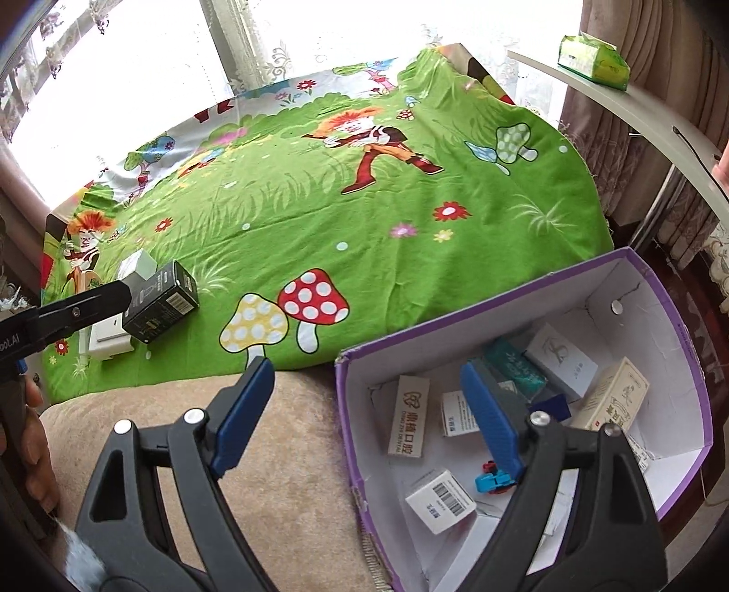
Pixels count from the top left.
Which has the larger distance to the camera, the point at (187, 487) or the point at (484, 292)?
The point at (484, 292).
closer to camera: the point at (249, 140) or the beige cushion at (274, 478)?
The beige cushion at (274, 478).
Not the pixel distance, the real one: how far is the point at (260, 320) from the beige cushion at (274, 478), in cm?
13.2 centimetres.
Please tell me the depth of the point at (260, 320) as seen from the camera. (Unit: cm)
21.7 centimetres.
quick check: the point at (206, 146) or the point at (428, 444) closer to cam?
The point at (428, 444).
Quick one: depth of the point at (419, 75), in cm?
39.4 centimetres.
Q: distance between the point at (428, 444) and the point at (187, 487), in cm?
23.7 centimetres.
